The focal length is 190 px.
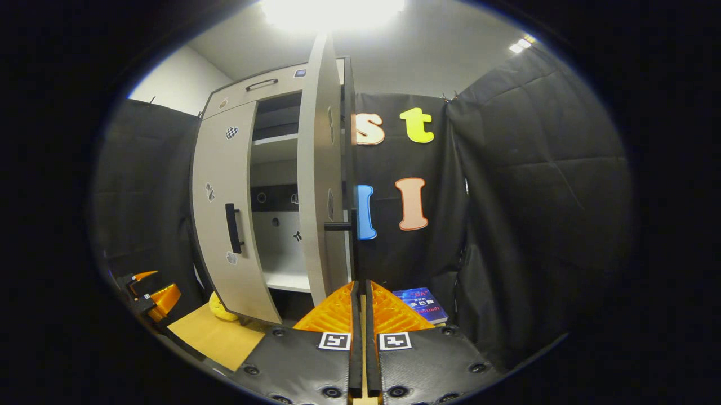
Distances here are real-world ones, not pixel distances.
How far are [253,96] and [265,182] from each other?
0.358m

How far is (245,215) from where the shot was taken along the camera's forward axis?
0.336m

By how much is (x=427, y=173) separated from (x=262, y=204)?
0.733 m

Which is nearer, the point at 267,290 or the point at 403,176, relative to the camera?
the point at 267,290

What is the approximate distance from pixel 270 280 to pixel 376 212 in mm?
550

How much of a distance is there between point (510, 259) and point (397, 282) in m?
0.561

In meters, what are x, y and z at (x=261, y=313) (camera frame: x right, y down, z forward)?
(-0.287, 0.347, 0.372)

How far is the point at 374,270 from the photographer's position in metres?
0.823

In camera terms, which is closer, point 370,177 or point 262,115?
point 262,115

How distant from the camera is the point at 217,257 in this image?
0.356 metres

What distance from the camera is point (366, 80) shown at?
2.710 ft

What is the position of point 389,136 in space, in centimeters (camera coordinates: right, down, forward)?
(13.6, -38.5, 81.3)

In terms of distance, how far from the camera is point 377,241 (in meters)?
0.813

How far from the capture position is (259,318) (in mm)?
376

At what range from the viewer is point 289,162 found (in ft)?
1.897

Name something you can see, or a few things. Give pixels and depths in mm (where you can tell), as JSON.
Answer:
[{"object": "blue book", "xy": [420, 303], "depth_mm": 521}, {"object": "yellow toy", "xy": [221, 307]}]

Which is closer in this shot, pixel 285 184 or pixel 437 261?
pixel 285 184

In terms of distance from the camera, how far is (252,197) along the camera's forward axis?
0.597m
